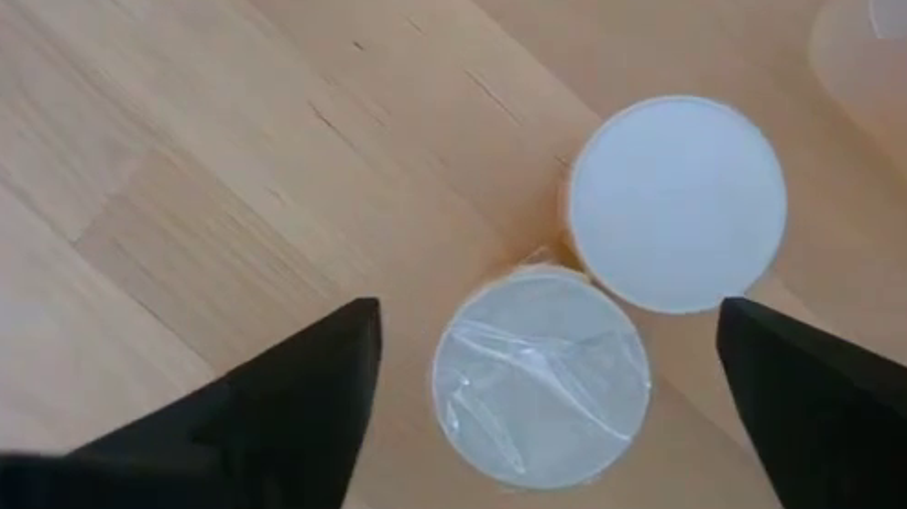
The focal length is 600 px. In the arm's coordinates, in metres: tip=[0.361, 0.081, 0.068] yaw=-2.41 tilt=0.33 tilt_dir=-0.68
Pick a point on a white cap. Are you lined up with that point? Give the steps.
White cap: pixel (675, 204)
Where the gripper would land: (565, 311)
Error right in the picture ≈ 0.022 m
Error up in the picture ≈ 0.021 m
Picture right, in the arm's axes = (cos(yaw), sin(yaw)) = (cos(-2.41), sin(-2.41)) = (-0.744, -0.668)
Picture up, in the arm's axes = (-sin(yaw), cos(yaw)) = (0.668, -0.744)
Move = error right × picture right + error up × picture up = 0.022 × (-0.744, -0.668) + 0.021 × (0.668, -0.744) = (-0.002, -0.030) m
Goal = tip + move = (0.361, 0.081) + (-0.002, -0.030) = (0.359, 0.051) m
Length of the move = √((-0.002)² + (-0.030)²) = 0.030 m
Lined up (within 0.02 m)? 0.030 ≥ 0.02, so no
